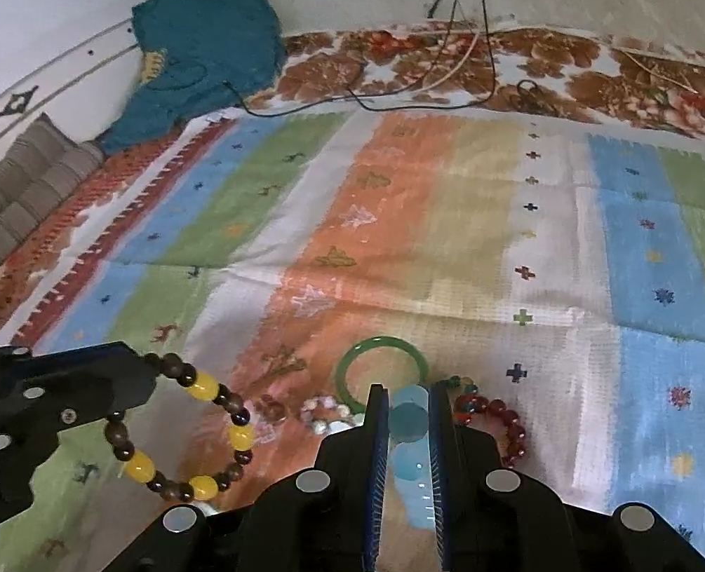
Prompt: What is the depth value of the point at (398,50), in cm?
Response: 83.7cm

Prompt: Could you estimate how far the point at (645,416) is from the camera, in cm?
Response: 25.7cm

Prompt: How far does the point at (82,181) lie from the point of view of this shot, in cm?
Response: 71.7cm

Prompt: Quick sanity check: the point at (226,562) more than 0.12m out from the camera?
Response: No

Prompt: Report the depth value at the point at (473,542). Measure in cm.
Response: 6.4cm

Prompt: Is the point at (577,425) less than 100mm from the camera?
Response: No

